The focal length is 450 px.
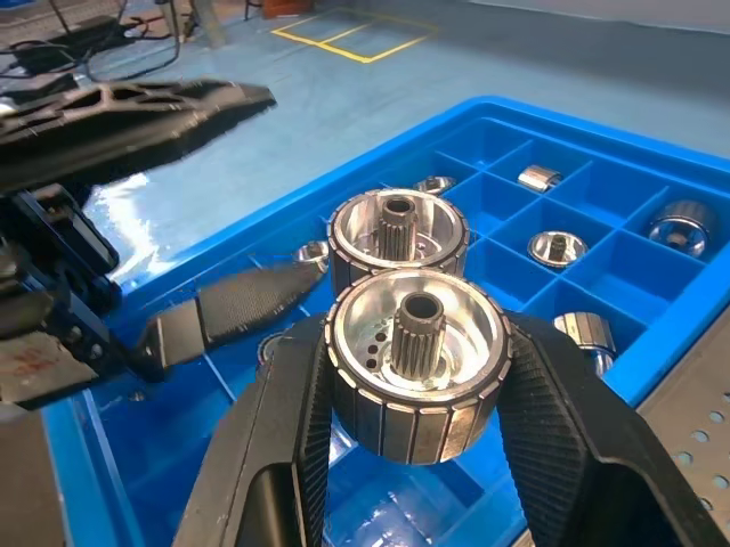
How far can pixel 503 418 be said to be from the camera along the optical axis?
8.7cm

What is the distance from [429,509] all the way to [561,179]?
0.743ft

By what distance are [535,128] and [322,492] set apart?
1.036 feet

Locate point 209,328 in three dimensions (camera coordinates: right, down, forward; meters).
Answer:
(-0.054, 0.020, 0.162)

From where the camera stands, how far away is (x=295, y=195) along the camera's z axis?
29.3 cm

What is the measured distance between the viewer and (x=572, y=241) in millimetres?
268

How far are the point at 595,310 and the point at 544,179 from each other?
0.357 feet

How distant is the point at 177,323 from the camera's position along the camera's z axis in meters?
0.167

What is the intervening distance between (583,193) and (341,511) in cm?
25.1

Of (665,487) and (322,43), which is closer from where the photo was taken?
(665,487)

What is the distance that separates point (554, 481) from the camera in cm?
6.5

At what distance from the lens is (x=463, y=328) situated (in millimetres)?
88

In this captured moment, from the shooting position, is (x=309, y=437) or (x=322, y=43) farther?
(x=322, y=43)

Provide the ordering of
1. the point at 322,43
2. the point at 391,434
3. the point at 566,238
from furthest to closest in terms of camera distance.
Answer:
the point at 322,43 > the point at 566,238 > the point at 391,434

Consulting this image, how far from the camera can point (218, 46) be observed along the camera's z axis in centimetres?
83.4

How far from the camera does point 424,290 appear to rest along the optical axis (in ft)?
0.311

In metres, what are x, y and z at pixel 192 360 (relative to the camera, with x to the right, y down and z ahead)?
(-0.060, 0.031, 0.159)

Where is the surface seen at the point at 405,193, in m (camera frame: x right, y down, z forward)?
(0.012, -0.021, 0.116)

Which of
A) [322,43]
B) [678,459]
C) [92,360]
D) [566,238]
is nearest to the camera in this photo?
[92,360]

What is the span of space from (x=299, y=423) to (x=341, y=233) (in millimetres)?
58

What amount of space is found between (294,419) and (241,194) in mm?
399

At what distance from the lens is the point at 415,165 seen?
13.34 inches
